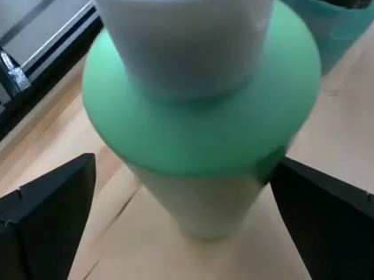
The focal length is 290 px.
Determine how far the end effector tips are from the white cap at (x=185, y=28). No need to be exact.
The separation between the fingertips and the white cap at (x=185, y=28) measures 7 cm.
